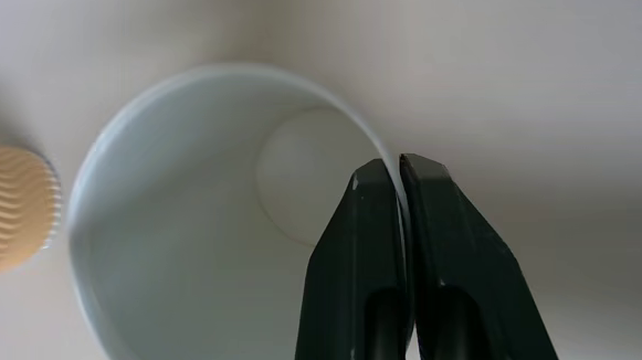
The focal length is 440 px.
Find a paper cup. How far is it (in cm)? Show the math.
Location: (25, 199)
Endpoints: (25, 150), (25, 260)
Size in pixels = 260 - 150 = 110 px
Actual size: about 5.0 cm
Depth = focal length * actual size / size in pixels = 440 * 5.0 / 110 = 20.0 cm
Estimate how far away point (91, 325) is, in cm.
8.2
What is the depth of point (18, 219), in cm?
18.8
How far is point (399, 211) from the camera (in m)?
0.079
